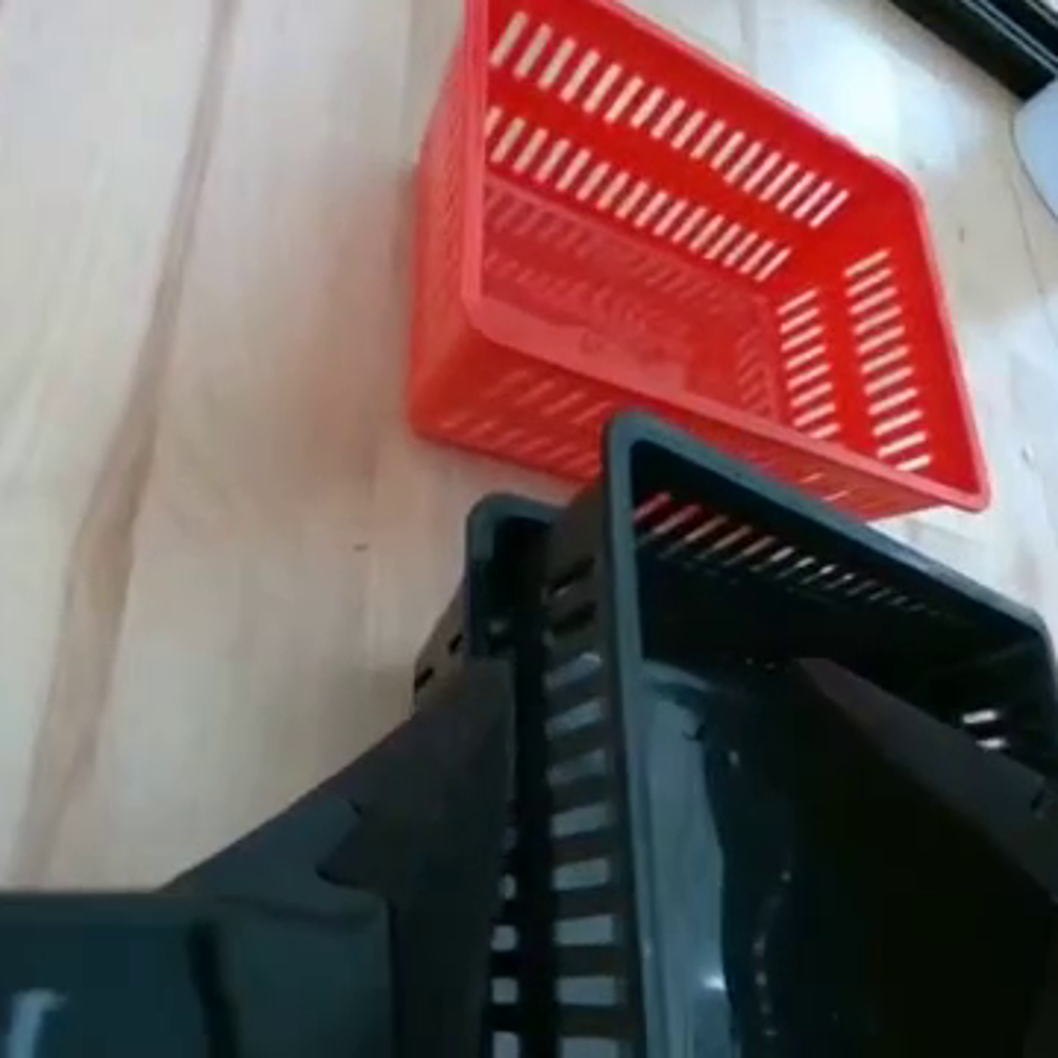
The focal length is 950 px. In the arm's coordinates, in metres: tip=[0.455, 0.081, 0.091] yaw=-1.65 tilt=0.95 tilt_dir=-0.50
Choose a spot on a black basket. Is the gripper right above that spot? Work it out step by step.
Black basket: at (692, 583)
Where the gripper would land: (601, 718)
Offset right in the image ≈ 0.045 m
Offset up in the image ≈ 0.044 m
Image right, in the arm's axes = (cos(yaw), sin(yaw)) = (cos(-1.65), sin(-1.65)) = (-0.079, -0.997)
Image up, in the arm's axes = (-sin(yaw), cos(yaw)) = (0.997, -0.079)
Move = offset right · image right + offset up · image up = 0.045 · (-0.079, -0.997) + 0.044 · (0.997, -0.079) = (0.040, -0.048) m
Goal = tip + move = (0.455, 0.081) + (0.040, -0.048) = (0.495, 0.033) m
Length of the move = √(0.040² + (-0.048)²) = 0.062 m
Lined up (within 0.02 m)? 0.062 ≥ 0.02, so no
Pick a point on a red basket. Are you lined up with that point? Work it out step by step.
Red basket: at (674, 251)
Where the gripper would land: (601, 718)
Offset right in the image ≈ 0.079 m
Offset up in the image ≈ 0.179 m
Image right, in the arm's axes = (cos(yaw), sin(yaw)) = (cos(-1.65), sin(-1.65)) = (-0.079, -0.997)
Image up, in the arm's axes = (-sin(yaw), cos(yaw)) = (0.997, -0.079)
Move = offset right · image right + offset up · image up = 0.079 · (-0.079, -0.997) + 0.179 · (0.997, -0.079) = (0.172, -0.093) m
Goal = tip + move = (0.455, 0.081) + (0.172, -0.093) = (0.627, -0.012) m
Length of the move = √(0.172² + (-0.093)²) = 0.196 m
Lined up (within 0.02 m)? 0.196 ≥ 0.02, so no
